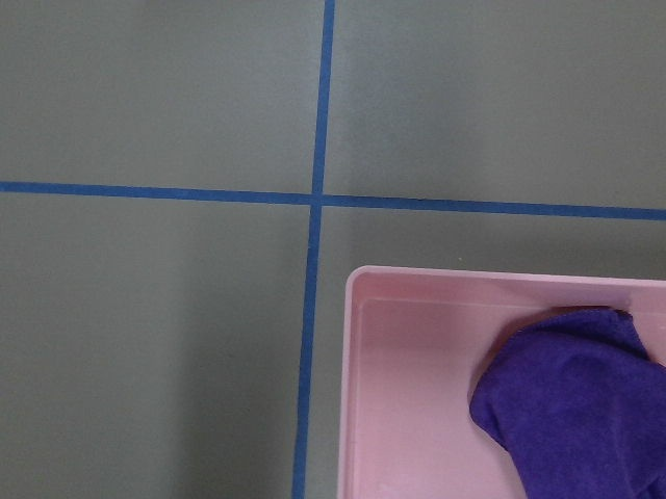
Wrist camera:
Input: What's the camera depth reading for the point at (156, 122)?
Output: 17.7 in
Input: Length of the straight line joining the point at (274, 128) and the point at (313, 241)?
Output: 4.5 in
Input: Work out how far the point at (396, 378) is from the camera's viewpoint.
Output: 15.5 in
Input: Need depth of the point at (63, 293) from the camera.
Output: 16.6 in
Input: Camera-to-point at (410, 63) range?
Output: 17.8 in
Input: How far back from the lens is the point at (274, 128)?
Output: 17.5 in
